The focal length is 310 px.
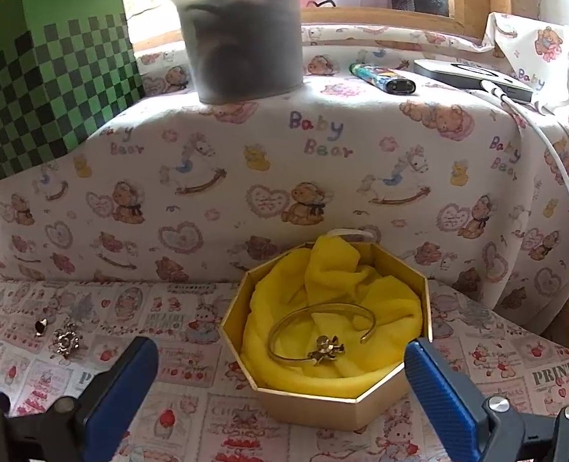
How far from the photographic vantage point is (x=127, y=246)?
234 mm

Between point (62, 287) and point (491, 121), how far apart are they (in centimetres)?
40.1

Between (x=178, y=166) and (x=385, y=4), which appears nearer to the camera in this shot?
(x=178, y=166)

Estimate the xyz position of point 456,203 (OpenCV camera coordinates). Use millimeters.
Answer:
(119, -21, 187)

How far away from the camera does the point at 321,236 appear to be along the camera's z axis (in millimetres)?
197

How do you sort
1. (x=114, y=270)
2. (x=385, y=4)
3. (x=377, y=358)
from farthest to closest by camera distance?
(x=385, y=4) → (x=114, y=270) → (x=377, y=358)

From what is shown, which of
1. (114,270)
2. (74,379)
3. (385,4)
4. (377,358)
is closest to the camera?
(377,358)

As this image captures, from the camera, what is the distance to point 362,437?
0.135m

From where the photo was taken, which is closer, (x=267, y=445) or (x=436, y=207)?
(x=267, y=445)

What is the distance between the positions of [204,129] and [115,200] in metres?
0.092

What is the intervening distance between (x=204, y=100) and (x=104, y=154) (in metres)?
0.079

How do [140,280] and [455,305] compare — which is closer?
[455,305]

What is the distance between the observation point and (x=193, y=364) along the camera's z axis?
18.9 centimetres

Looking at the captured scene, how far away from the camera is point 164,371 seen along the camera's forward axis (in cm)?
18.4

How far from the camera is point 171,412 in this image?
0.517ft

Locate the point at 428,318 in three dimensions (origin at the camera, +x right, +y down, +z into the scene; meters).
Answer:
(0.077, 0.045, 0.146)

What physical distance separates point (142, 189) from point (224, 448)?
17.8cm

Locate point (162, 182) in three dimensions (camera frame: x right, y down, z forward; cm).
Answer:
(-8.4, -3.4, 19.7)

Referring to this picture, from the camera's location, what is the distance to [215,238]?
0.224m

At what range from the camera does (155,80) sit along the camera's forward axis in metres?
0.250

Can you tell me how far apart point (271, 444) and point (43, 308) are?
262 mm

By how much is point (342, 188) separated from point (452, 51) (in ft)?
0.624

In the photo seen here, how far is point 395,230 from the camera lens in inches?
8.27
